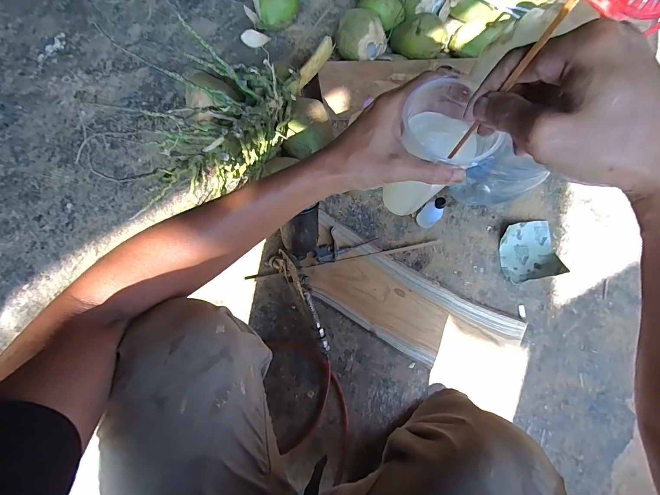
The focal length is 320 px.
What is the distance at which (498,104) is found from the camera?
224 millimetres

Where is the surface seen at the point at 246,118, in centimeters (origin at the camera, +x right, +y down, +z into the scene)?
(-15.9, -24.5, 60.7)

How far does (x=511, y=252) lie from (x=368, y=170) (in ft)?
1.825

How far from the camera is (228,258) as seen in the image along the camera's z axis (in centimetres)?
33.3

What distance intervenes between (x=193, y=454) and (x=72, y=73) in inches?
37.61

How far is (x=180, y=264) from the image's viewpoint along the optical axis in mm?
293

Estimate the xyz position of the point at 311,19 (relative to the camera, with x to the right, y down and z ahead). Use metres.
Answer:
(-0.049, -0.602, 0.842)

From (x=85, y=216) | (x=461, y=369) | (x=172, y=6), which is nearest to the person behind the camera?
(x=461, y=369)

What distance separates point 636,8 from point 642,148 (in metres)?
0.331

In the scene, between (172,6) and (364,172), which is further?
(172,6)

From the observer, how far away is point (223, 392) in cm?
27.1

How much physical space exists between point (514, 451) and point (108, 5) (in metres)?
1.210

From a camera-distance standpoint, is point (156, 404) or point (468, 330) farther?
point (468, 330)

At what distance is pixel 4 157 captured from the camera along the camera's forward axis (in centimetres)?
73.8

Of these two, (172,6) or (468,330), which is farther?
(172,6)

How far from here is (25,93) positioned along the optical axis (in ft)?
2.565

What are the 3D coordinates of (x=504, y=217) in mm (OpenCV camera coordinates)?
(400, -68, 732)

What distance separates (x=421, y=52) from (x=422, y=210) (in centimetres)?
37.4

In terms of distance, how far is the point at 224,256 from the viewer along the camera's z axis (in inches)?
12.74

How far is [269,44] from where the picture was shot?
82.4 centimetres

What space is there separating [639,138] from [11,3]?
1311 millimetres

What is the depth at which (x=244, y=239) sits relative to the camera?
0.323 meters

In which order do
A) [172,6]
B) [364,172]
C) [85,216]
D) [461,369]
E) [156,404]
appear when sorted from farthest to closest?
[172,6] → [85,216] → [461,369] → [364,172] → [156,404]
